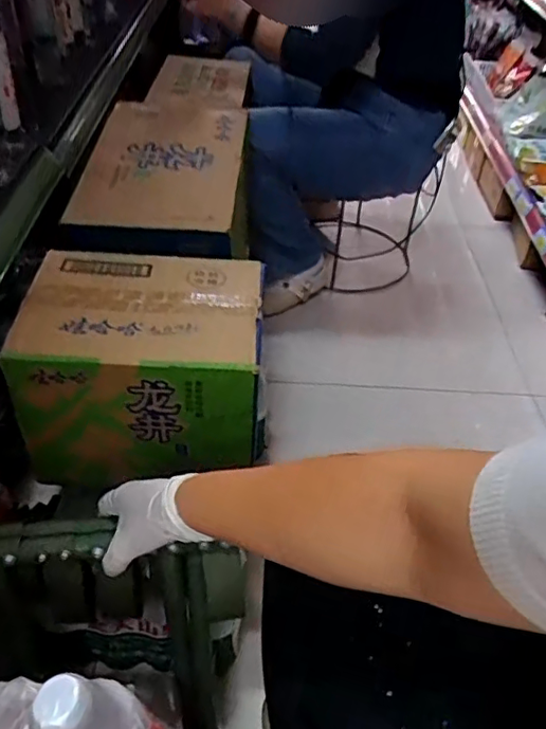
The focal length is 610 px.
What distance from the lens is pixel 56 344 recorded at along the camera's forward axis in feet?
2.11

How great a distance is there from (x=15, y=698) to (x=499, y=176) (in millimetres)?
1850

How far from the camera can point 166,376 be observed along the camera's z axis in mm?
647

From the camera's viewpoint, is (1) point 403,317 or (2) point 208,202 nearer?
(2) point 208,202

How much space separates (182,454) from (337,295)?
0.90 m

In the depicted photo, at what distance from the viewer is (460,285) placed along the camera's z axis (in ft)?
4.91

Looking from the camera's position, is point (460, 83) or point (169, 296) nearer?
point (169, 296)

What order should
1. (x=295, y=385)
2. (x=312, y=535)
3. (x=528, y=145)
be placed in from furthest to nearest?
(x=528, y=145) → (x=295, y=385) → (x=312, y=535)

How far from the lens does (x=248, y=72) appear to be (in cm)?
121.9

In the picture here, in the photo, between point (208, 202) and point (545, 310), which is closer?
point (208, 202)

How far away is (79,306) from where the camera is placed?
67.8cm

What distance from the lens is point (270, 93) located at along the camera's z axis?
1255 mm

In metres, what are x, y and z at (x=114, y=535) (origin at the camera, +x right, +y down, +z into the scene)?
(-0.148, 0.160, 0.566)

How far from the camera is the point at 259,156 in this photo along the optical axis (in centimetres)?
110.2

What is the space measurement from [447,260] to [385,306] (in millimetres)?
188

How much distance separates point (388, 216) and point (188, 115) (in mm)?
912

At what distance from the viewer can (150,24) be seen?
51.33 inches

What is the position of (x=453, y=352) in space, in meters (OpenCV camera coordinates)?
(0.433, -0.027, 1.466)

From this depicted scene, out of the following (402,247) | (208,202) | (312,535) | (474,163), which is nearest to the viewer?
(312,535)

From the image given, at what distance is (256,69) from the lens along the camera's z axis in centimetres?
118.4

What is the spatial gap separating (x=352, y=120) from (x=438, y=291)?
0.51m

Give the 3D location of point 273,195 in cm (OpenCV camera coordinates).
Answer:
(0.1, -31.8, 118.2)

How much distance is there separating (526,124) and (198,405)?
184.4 cm
